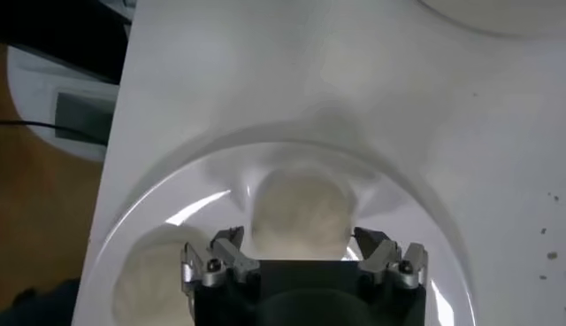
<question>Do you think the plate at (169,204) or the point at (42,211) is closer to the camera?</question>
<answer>The plate at (169,204)</answer>
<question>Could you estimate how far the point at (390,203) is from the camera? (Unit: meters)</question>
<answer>0.233 m</answer>
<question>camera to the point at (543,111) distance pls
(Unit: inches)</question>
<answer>10.2 in</answer>
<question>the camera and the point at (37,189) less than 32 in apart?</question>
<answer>No</answer>
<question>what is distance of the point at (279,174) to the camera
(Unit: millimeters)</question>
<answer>240 mm</answer>
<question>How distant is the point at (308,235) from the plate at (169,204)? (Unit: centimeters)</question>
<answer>11.7 cm</answer>
